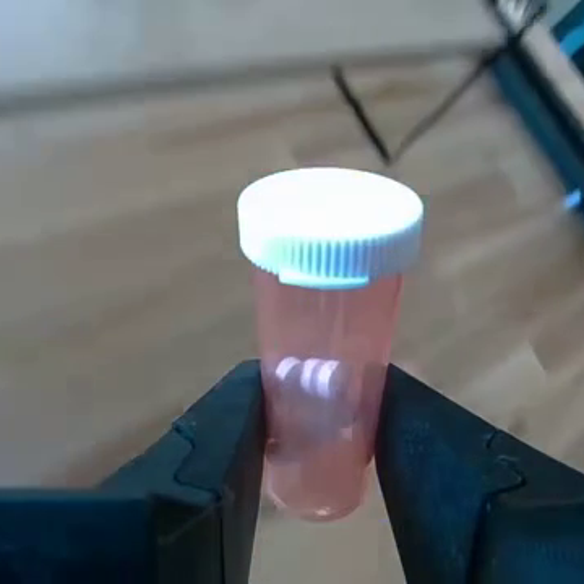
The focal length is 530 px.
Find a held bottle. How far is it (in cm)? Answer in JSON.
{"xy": [322, 339], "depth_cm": 8.1}
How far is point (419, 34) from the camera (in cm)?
32.0
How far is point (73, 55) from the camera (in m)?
0.21
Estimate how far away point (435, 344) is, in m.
0.42
